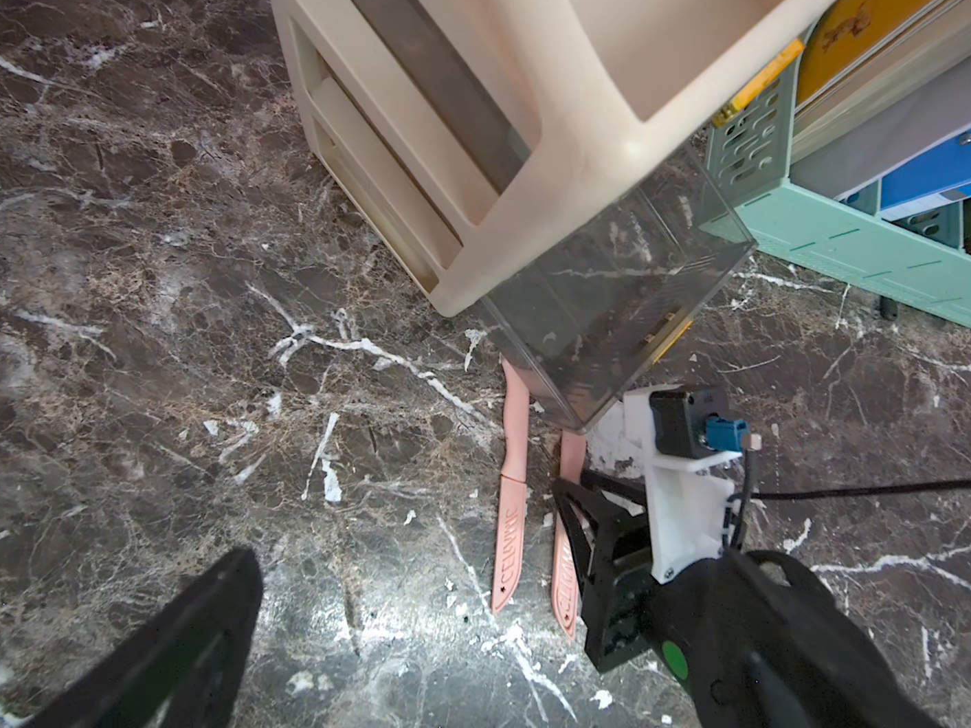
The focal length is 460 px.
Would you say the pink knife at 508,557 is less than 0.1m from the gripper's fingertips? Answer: no
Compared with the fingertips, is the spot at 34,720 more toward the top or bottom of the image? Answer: bottom
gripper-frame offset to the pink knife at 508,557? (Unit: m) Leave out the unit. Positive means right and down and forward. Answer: +0.019, +0.205, +0.158
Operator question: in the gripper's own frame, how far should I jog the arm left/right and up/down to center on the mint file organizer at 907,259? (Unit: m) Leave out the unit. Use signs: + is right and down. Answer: +0.338, +0.041
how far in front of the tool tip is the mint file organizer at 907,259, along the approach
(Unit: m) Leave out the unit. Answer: 0.282
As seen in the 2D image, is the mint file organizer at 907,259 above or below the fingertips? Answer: above
